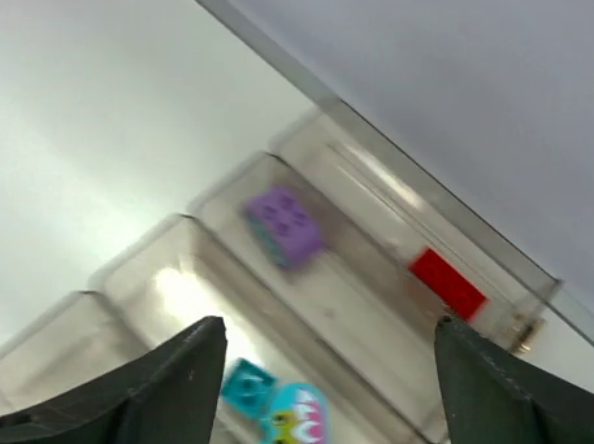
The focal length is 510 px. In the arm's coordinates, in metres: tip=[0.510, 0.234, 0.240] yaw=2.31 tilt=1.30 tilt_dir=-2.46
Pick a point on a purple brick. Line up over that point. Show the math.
Purple brick: at (287, 233)
Where the gripper would land: (272, 418)
Offset right in the image ~ 0.005 m
Offset up in the image ~ 0.128 m
Image right, in the arm's axes = (cos(yaw), sin(yaw)) = (cos(2.31), sin(2.31)) = (-0.674, 0.739)
Image up, in the arm's axes = (-sin(yaw), cos(yaw)) = (-0.739, -0.674)
Move = offset right * image right + offset up * image up = 0.005 * (-0.674, 0.739) + 0.128 * (-0.739, -0.674) = (-0.098, -0.083) m
New position = tip + move = (0.510, 0.234) + (-0.098, -0.083) = (0.412, 0.151) m
Length of the move = sqrt((-0.098)**2 + (-0.083)**2) = 0.128 m
Already lined up (within 0.02 m)? 0.128 >= 0.02, so no
